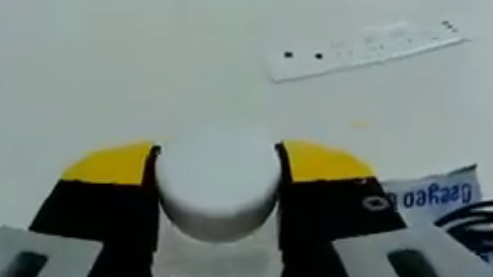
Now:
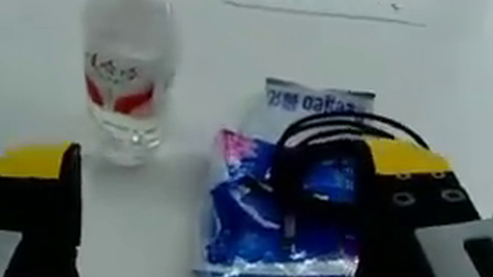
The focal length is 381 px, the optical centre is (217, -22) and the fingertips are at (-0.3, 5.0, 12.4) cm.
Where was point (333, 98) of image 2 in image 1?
[436, 185]
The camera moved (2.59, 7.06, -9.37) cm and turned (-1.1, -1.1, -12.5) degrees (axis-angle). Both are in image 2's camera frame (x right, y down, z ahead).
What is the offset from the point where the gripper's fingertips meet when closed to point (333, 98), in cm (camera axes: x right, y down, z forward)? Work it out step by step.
Match in image 1: (436, 185)
Lens distortion: too large to triangulate
Depth ≈ 30.3 cm
Right of the camera ≈ 9.9 cm
Down from the camera ≈ 10.2 cm
Offset = (right, down, depth) − fingertips = (9.9, 10.2, 30.3) − (-0.3, 5.0, 12.4) = (10.2, 5.2, 17.9) cm
If I closed now, would that point be between the fingertips? no
